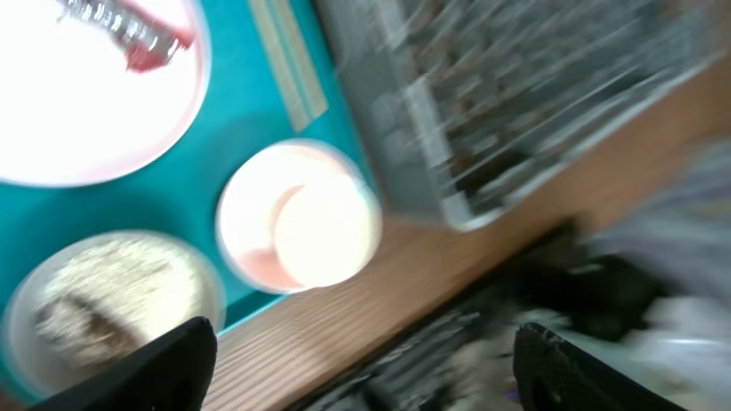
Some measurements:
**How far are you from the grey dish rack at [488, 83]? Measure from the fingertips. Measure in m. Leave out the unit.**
0.395

